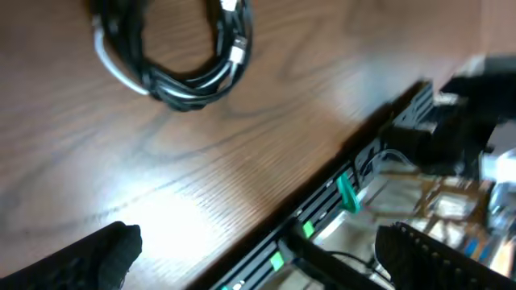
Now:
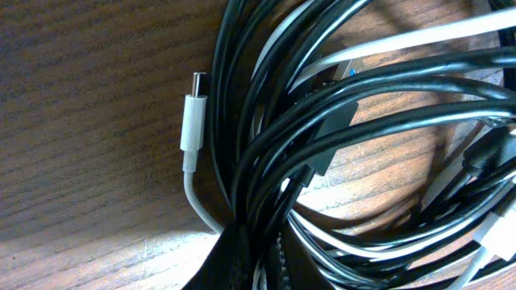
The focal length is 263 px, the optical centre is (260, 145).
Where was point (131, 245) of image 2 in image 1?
[99, 75]
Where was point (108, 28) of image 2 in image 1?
out of view
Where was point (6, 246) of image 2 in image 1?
[43, 69]
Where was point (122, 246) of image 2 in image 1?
[95, 75]
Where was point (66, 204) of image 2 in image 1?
[69, 50]
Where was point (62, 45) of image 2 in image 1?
out of view
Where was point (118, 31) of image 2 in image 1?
out of view
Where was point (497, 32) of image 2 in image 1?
out of view
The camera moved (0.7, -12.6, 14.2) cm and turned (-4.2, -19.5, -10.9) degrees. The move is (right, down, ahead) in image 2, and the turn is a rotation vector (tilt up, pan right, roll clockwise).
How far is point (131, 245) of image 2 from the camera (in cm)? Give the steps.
Same point in image 1: (99, 75)
Lens distortion: small
With the camera's turn undone = (99, 75) rotated by (4.2, 19.5, 10.9) degrees = (217, 45)
Shift in y = 45 - 245 = -200 px
Pixels from centre = 45 - 145 = -100 px
Depth = (focal length * move down - pixels from centre * move ahead) / shift = (263 * (-12.6) - (-100) * 14.2) / (-200) = (-3313.8 - (-1420)) / (-200) = -1893.8 / (-200) = 9.5 cm
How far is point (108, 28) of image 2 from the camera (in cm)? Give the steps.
Same point in image 1: out of view, so can't triangulate
Depth by eye ≈ 7.1 cm
